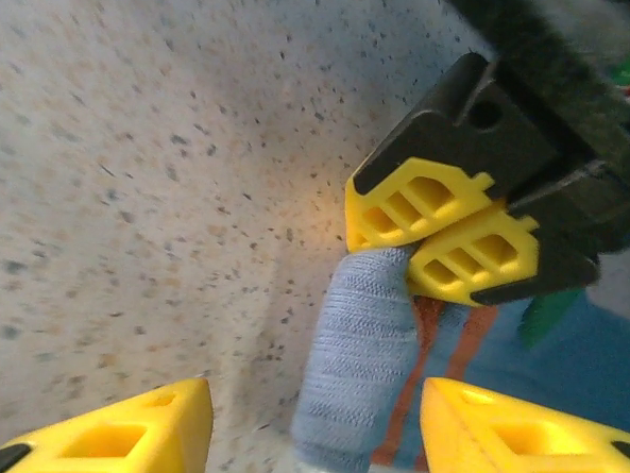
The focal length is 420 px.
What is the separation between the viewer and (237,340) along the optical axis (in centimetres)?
13.2

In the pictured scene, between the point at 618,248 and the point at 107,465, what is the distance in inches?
3.87

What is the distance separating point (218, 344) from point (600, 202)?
0.11 meters

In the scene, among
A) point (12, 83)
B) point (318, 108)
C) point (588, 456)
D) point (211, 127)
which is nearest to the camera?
point (588, 456)

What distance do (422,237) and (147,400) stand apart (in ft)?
0.26

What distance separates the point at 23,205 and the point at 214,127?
60 millimetres

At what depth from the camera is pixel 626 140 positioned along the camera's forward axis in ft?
0.23

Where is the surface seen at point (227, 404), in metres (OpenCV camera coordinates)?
(-0.027, 0.052, 0.127)

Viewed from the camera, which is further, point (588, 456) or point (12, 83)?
point (12, 83)

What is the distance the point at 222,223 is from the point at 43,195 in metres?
0.05

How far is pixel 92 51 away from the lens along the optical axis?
123 mm

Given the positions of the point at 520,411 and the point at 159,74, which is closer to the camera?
the point at 520,411

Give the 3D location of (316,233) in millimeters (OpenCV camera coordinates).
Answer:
(0, -1, 151)

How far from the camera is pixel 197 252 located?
13.0 cm

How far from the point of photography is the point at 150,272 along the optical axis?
0.12 m

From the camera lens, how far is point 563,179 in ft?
0.26

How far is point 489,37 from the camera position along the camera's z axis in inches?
2.81

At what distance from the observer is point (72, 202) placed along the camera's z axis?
0.378 feet

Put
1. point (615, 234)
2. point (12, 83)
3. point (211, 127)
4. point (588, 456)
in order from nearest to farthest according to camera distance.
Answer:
point (588, 456) → point (615, 234) → point (12, 83) → point (211, 127)

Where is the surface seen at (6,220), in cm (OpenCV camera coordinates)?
(-8.1, -0.4, 10.7)

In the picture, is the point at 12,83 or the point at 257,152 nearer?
the point at 12,83

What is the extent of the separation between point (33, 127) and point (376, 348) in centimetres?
11.4

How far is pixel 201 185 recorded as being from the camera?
0.437 ft
